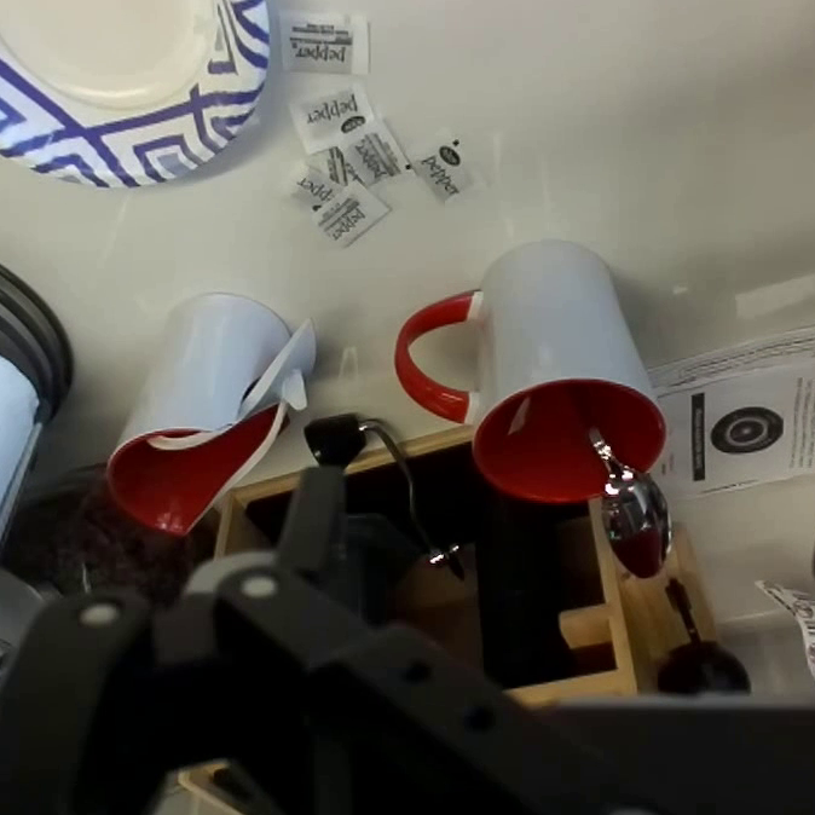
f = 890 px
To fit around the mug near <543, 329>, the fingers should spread 9.0 centimetres.
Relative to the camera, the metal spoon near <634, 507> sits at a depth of 41.7 centimetres.
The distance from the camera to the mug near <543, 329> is 41.2 centimetres.
